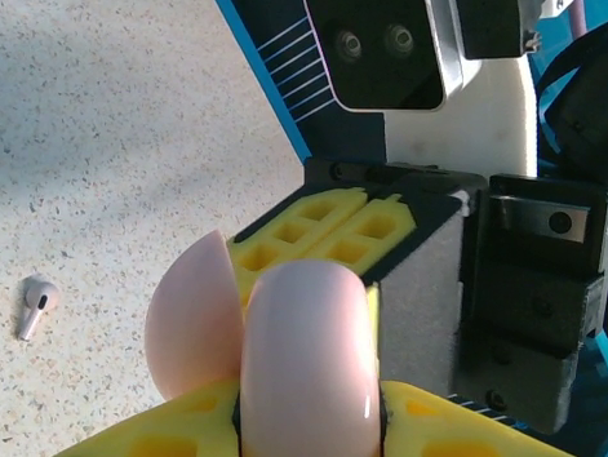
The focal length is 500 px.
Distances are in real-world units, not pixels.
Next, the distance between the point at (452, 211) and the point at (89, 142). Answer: 11.7 inches
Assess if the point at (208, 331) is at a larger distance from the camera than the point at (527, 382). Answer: No
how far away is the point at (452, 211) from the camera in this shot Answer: 4.8 inches
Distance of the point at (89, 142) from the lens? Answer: 13.7 inches
